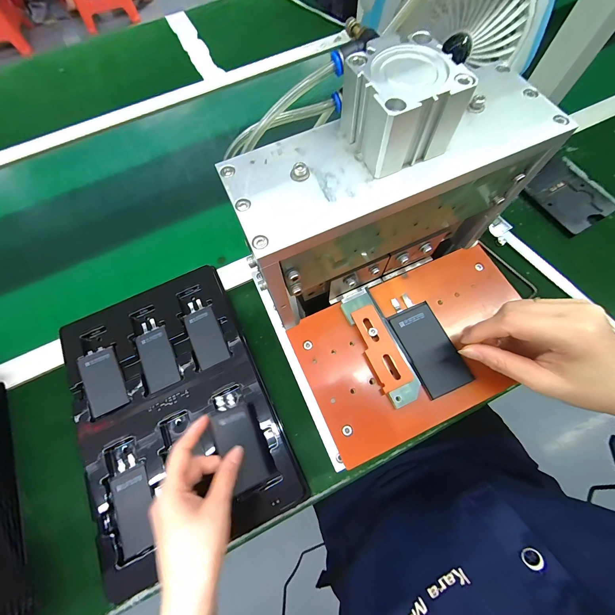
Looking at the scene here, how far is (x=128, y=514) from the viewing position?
324 mm

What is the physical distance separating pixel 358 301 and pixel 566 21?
45.2 cm

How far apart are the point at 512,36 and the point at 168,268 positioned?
63.9 cm

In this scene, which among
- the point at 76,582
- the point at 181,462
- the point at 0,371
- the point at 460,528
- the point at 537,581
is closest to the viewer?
the point at 537,581

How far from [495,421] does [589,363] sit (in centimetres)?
42.8

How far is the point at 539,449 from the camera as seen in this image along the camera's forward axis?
1.564 ft

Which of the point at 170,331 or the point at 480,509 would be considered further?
the point at 170,331

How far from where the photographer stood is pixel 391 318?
281 millimetres

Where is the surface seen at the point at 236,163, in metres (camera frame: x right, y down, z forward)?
(-0.047, -0.095, 0.187)

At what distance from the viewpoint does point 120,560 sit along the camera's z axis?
306mm

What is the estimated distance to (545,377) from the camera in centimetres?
20.9

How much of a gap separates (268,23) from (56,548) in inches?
48.13

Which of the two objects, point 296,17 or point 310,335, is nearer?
point 310,335

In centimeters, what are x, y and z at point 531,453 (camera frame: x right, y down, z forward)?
(38.5, 25.1, 49.0)

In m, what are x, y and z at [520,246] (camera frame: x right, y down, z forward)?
(0.329, -0.095, 0.439)

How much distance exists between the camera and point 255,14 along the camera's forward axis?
2.690 feet

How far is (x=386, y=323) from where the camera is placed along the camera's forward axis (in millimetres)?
274

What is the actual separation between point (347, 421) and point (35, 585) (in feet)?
1.29

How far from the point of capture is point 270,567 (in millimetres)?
579

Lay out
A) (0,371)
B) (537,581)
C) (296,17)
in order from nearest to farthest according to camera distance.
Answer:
(537,581)
(0,371)
(296,17)

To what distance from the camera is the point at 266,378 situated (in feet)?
1.25

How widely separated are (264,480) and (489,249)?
45.2 centimetres
